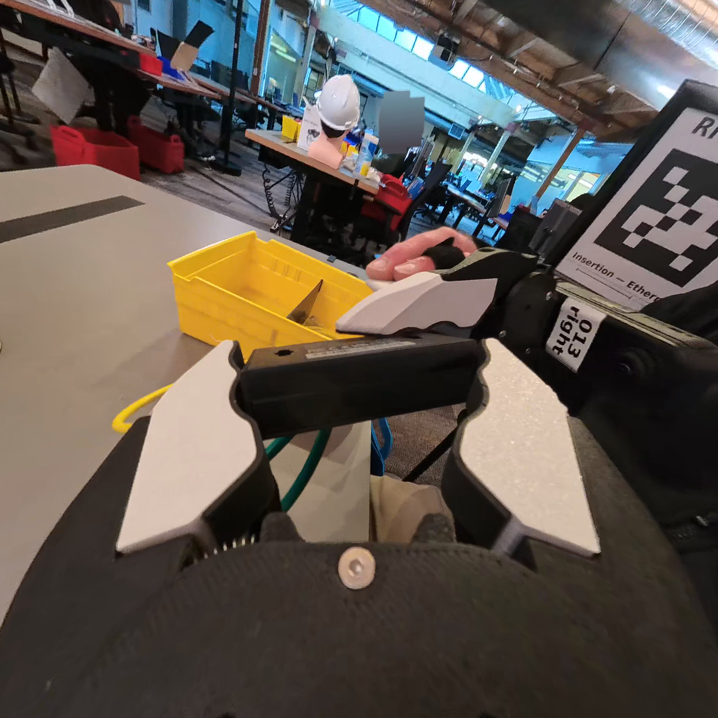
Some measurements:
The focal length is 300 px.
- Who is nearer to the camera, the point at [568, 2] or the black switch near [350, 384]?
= black switch near [350, 384]
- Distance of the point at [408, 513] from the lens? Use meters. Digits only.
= 0.373
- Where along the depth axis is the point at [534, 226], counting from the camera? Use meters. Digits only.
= 2.695
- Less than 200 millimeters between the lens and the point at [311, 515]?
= No.
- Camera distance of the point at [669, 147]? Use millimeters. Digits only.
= 460
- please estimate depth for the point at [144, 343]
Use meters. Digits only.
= 0.385
